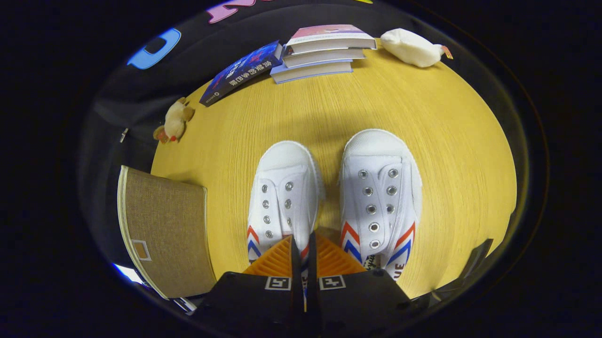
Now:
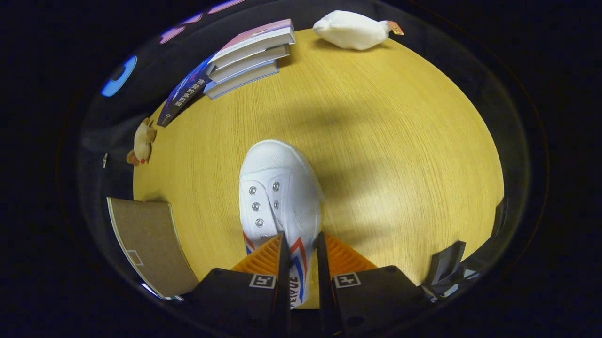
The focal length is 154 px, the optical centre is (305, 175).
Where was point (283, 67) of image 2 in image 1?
[356, 68]
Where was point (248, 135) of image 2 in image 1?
[332, 123]
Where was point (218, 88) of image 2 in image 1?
[287, 73]
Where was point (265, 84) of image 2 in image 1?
[343, 80]
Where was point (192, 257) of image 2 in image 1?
[218, 254]
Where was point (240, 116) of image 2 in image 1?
[319, 104]
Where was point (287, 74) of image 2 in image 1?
[362, 76]
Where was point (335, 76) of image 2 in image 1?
[407, 87]
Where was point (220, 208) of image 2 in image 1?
hidden
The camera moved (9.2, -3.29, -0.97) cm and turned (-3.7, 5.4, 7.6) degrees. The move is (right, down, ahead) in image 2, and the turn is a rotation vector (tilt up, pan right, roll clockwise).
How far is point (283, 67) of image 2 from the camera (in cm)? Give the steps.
In image 1: (356, 68)
Lens distortion: too large to triangulate
Depth ≈ 22.7 cm
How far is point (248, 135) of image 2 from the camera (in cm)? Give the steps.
In image 1: (332, 123)
Lens distortion: too large to triangulate
Depth ≈ 21.3 cm
